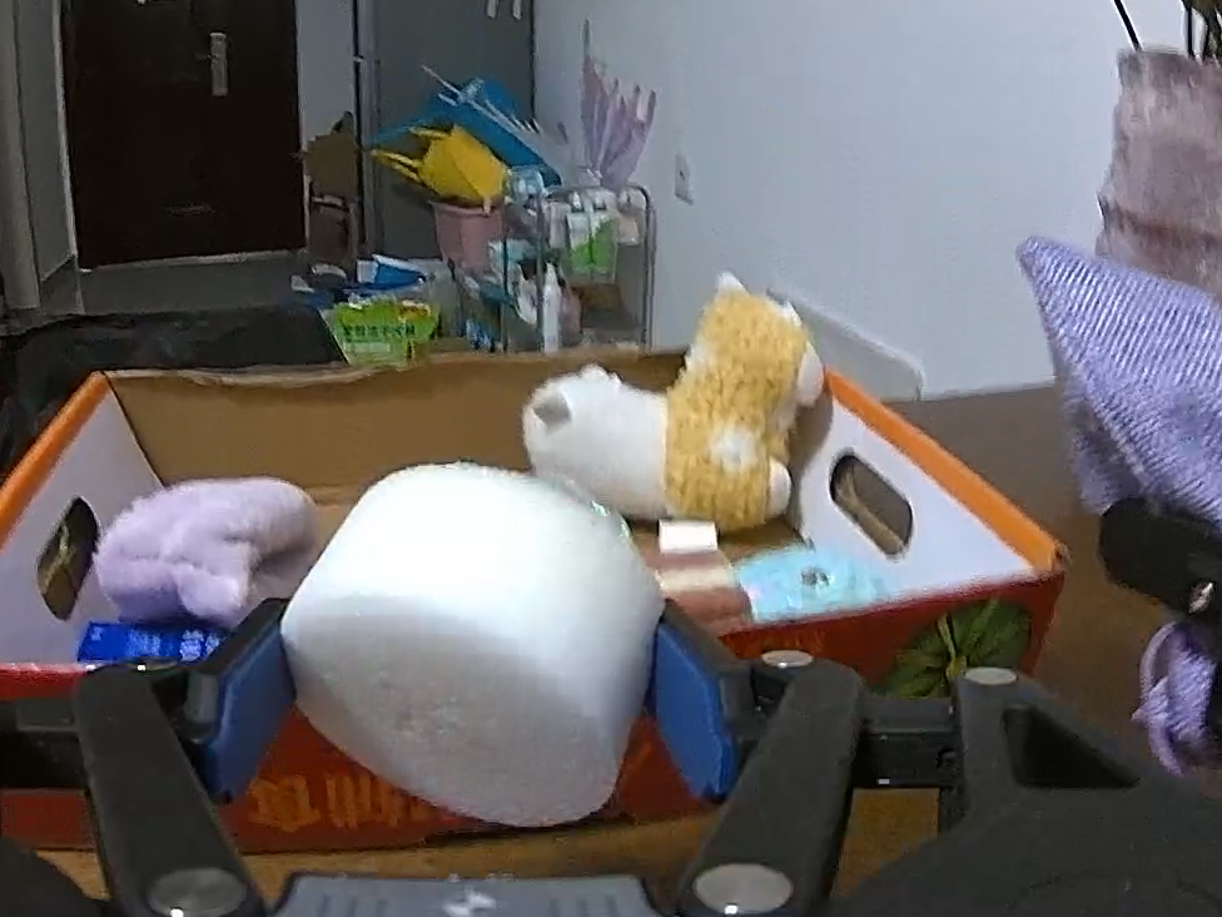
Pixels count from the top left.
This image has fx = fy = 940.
Q1. Would turning the camera to the right make the box at (9, 608) drift toward the edge of the frame?
A1. yes

Q2. Would lifting the box at (9, 608) straight up in the picture leave it on the right side of the image?
A2. no

